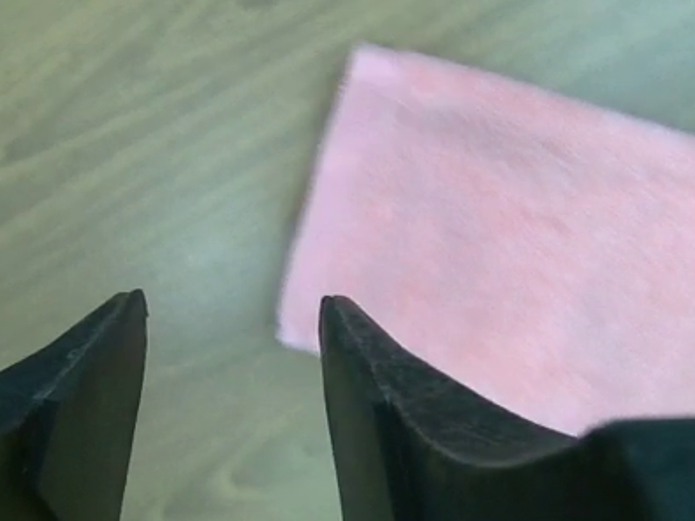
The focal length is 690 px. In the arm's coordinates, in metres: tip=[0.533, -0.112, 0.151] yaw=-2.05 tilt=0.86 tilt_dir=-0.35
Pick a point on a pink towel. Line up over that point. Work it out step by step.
Pink towel: at (592, 264)
Spot straight below the gripper: (294, 259)
Offset right in the picture ≈ 0.111 m
Offset up in the picture ≈ -0.002 m
Picture right, in the arm's axes = (cos(yaw), sin(yaw)) = (cos(-2.05), sin(-2.05)) = (-0.461, -0.887)
Picture up, in the arm's axes = (-sin(yaw), cos(yaw)) = (0.887, -0.461)
Move = offset right · picture right + offset up · picture up = 0.111 · (-0.461, -0.887) + (-0.002) · (0.887, -0.461) = (-0.053, -0.098) m
Target = tip + move = (0.533, -0.112) + (-0.053, -0.098) = (0.480, -0.210) m
Length of the move = √((-0.053)² + (-0.098)²) = 0.111 m
Lined up to begin with (within 0.02 m)? 0.111 ≥ 0.02, so no
